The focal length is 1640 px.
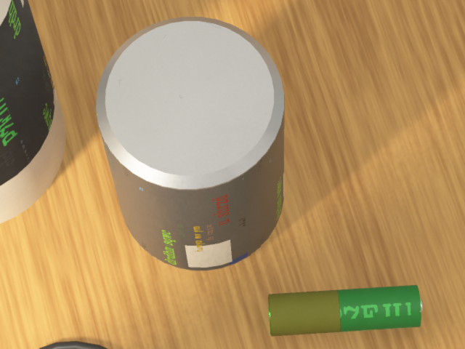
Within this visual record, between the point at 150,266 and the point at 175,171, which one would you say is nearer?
the point at 175,171

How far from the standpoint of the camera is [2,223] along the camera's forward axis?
0.74 metres

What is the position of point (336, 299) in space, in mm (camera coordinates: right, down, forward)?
(44, 54, 705)

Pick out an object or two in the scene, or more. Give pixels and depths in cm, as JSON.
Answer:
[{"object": "battery", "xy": [344, 310], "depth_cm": 70.3}]

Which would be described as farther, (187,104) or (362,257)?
(362,257)

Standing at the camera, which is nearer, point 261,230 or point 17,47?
point 17,47

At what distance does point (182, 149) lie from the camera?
24.91 inches

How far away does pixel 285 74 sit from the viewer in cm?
76.4

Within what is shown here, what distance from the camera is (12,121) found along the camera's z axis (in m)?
0.67

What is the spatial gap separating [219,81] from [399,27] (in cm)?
15.6

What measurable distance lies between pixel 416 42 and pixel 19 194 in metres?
0.20

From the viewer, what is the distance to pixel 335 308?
0.70m

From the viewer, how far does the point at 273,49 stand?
76.9cm

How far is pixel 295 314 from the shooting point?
0.70 m

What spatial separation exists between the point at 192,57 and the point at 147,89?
2.3 centimetres

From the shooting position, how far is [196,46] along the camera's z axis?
648mm

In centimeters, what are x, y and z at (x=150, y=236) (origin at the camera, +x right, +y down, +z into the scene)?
(-3.5, 2.7, 70.1)

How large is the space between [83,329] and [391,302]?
13.5 centimetres
